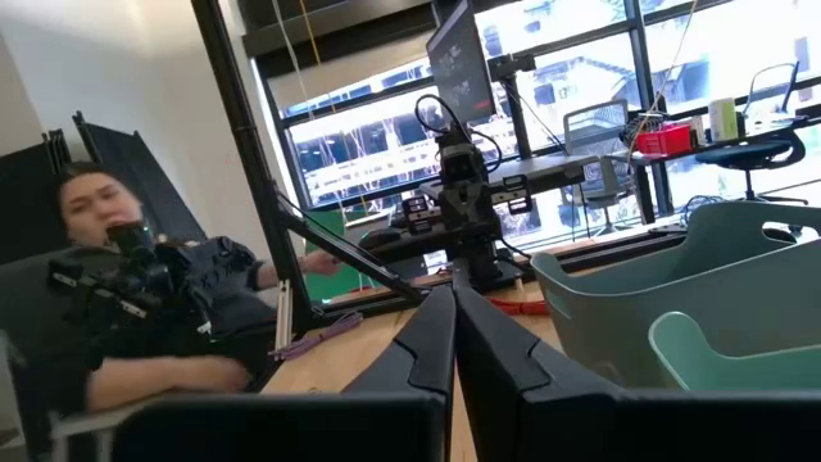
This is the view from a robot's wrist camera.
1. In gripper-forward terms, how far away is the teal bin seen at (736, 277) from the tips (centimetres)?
20.7
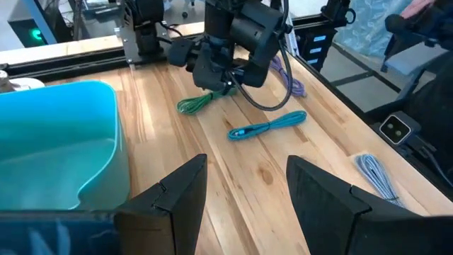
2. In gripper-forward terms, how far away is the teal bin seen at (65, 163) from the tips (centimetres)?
23.9
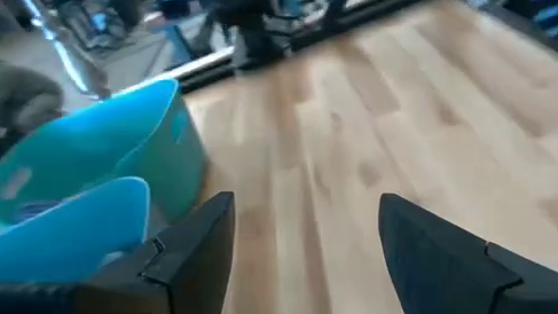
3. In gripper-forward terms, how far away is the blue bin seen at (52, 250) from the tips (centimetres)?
20.7
